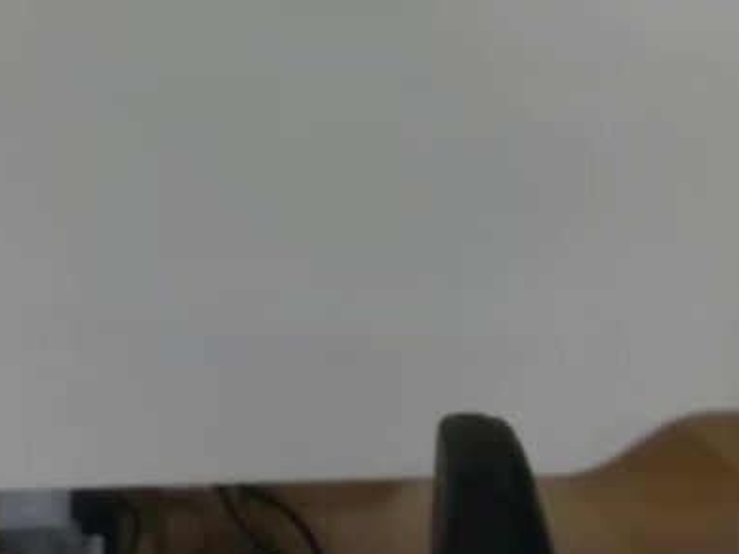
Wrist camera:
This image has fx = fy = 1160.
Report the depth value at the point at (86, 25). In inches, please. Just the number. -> 20.8
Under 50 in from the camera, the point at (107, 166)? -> yes
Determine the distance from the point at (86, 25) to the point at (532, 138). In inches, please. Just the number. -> 8.2
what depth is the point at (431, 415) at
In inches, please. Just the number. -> 19.3
